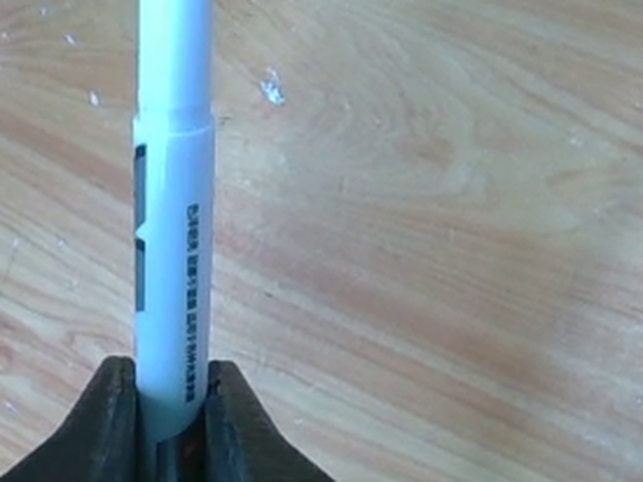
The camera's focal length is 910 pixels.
**Question:** Depth to the spot at column 475, row 270, please. Answer in a sentence.
**Answer:** I'd estimate 25.4 centimetres.

**Question:** The spot at column 422, row 412 to the spot at column 590, row 333, how far? Answer in a sentence.
**Answer:** The distance is about 4.8 centimetres.

**Question:** Is the spot at column 548, row 171 out past 16 centimetres from the camera?
**Answer:** Yes

**Question:** Is the spot at column 431, row 24 in excess of 10 centimetres from the lens?
**Answer:** Yes

**Question:** Camera-to-spot at column 422, row 412 range? Answer in a sentence.
**Answer:** The depth is 25.6 centimetres.

**Question:** Guess how far the spot at column 590, row 333 is from the lens. Tell me briefly.
**Answer:** Close to 24.7 centimetres.

**Question:** What's the depth to the spot at column 277, row 403? Tell me briefly.
**Answer:** Somewhere near 26.5 centimetres.

